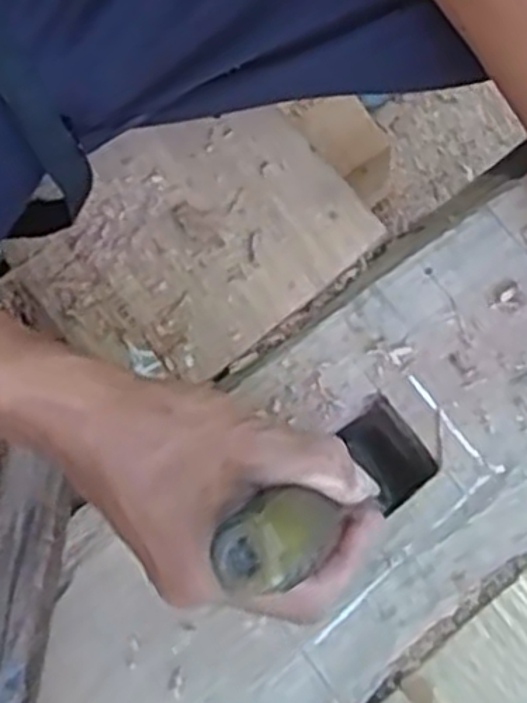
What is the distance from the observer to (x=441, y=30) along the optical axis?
0.458 m

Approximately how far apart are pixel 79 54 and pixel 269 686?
31.1 centimetres

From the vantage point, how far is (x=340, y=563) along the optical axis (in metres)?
0.384

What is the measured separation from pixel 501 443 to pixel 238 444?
0.167m

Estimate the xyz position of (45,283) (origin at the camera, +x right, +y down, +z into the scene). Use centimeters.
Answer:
(-11.8, -3.8, 51.6)

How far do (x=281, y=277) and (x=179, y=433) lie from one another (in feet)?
0.521

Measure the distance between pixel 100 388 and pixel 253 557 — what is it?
0.092m

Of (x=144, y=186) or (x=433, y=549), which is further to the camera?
(x=144, y=186)

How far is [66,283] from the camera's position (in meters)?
0.515

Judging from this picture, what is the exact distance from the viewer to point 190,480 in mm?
366

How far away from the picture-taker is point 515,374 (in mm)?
482

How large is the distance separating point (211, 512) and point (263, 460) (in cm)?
2.8

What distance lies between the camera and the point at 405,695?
0.466 m

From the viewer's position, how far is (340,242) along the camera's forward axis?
0.504m

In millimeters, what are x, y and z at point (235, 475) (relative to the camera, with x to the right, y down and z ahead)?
(-10, 47, 370)

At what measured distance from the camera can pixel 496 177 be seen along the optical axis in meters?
0.513

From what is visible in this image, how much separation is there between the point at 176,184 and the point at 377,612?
248 millimetres

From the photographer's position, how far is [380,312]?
0.493 meters

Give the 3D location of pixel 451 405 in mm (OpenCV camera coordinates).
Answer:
(98, 27, 481)
